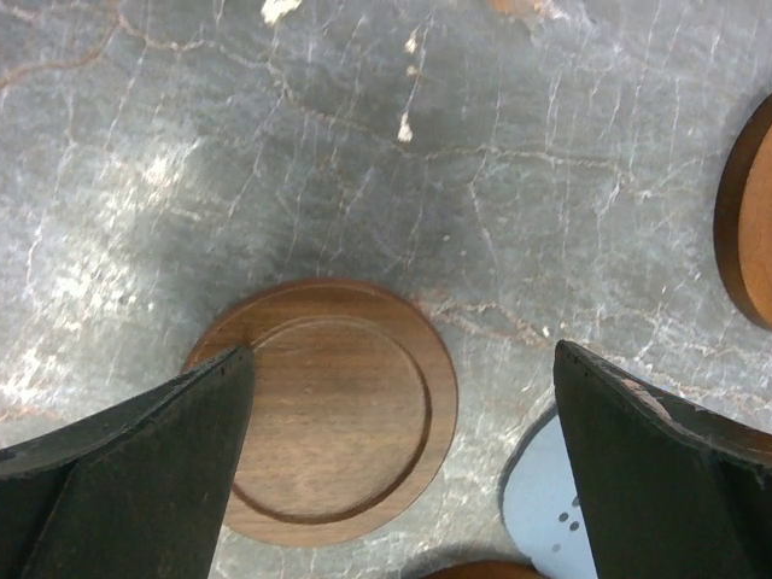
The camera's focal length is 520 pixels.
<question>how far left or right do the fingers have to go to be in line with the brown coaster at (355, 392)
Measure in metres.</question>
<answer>0.015 m to the left</answer>
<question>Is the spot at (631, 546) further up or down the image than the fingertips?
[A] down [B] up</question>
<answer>[A]</answer>
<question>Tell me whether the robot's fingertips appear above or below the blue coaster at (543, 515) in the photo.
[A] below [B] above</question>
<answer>[B]</answer>
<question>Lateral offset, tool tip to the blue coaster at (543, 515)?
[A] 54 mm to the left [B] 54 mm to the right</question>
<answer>[B]</answer>
